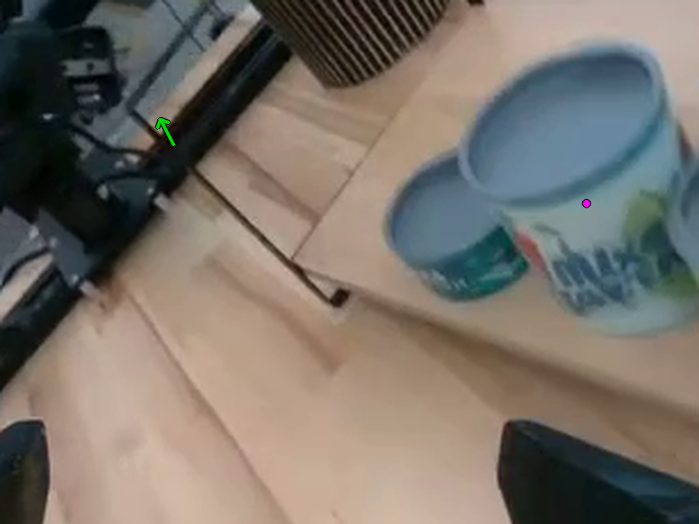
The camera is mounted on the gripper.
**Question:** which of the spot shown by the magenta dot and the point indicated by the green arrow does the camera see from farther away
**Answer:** Between the spot shown by the magenta dot and the point indicated by the green arrow, the one lying at greater depth is the point indicated by the green arrow.

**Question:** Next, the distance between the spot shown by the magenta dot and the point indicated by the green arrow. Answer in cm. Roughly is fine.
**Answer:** Taking depth into account, the spot shown by the magenta dot and the point indicated by the green arrow are 65 centimeters apart.

